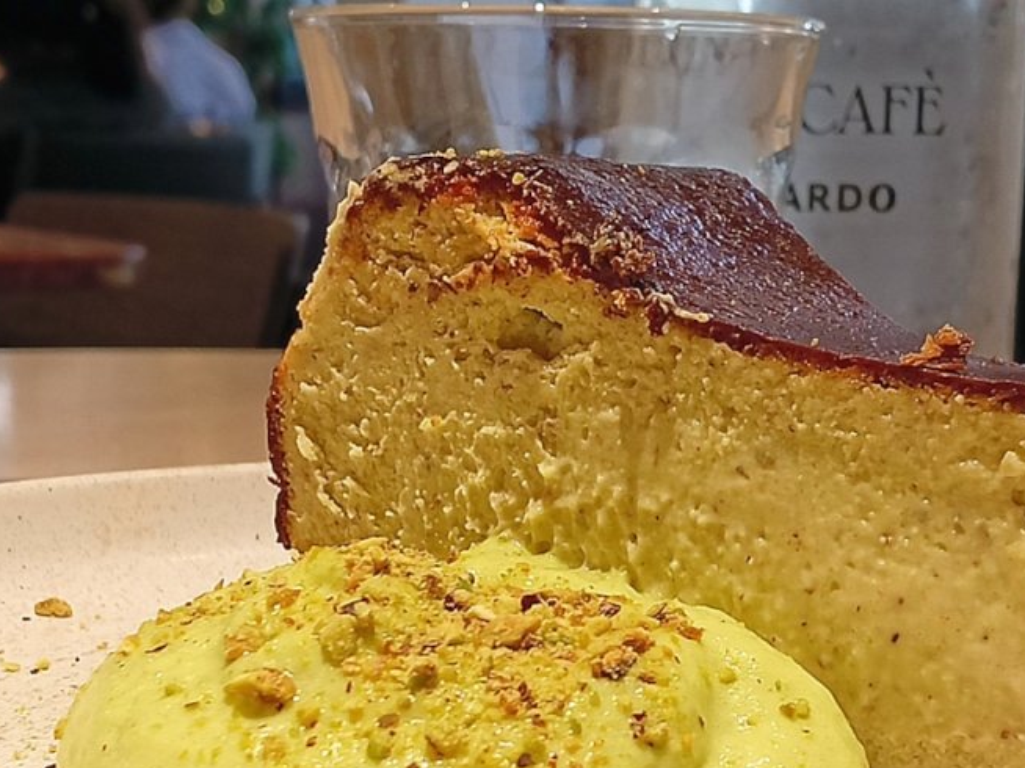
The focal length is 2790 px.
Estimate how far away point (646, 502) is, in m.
0.32
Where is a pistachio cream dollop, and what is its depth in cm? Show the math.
Pixel: (453, 732)
Edge pixels: (63, 720), (859, 748)
Size in pixels = sqrt((859 - 63)^2 + (748 - 720)^2) = 796 px
Physical size ≈ 7.8 cm
Distance = focal length * physical size / size in pixels = 2790 * 7.8 / 796 = 27.3 cm
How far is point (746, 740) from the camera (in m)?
0.28
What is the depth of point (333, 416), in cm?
34.5
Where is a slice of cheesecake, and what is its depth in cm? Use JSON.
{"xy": [729, 455], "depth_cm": 31.2}
